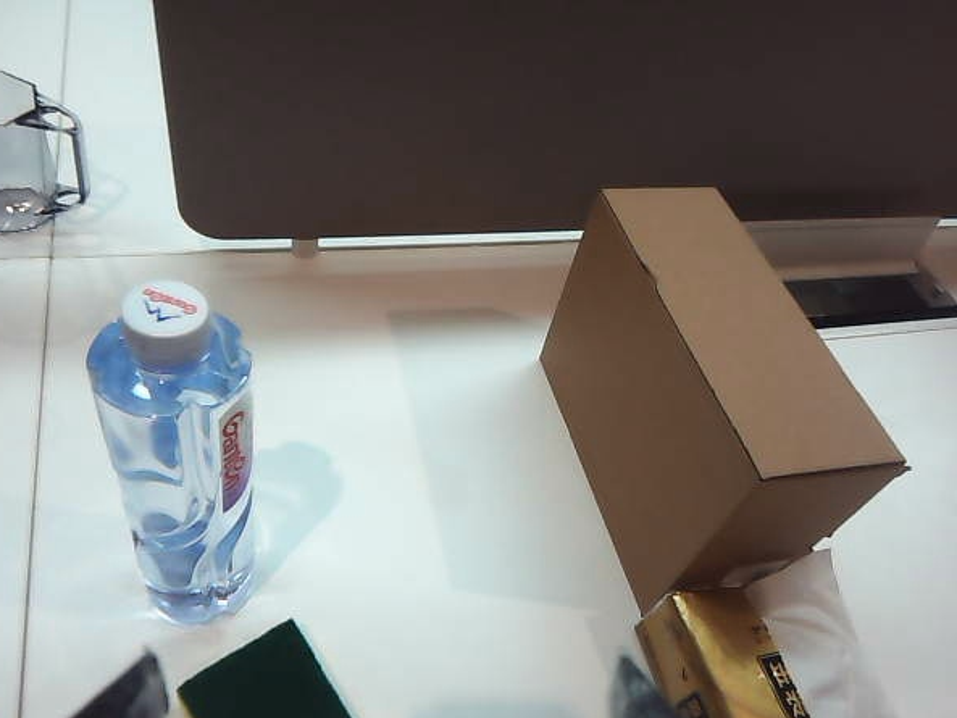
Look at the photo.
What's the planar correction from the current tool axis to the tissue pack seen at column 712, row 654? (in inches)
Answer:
6.0 inches right; 10.1 inches down
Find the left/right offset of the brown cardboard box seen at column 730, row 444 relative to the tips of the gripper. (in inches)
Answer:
5.9 inches right
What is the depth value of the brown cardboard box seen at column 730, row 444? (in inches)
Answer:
15.0 inches
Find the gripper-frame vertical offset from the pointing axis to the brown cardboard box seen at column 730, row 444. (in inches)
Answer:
5.1 inches down
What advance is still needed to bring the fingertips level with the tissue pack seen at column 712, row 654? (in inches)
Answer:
9.1 inches
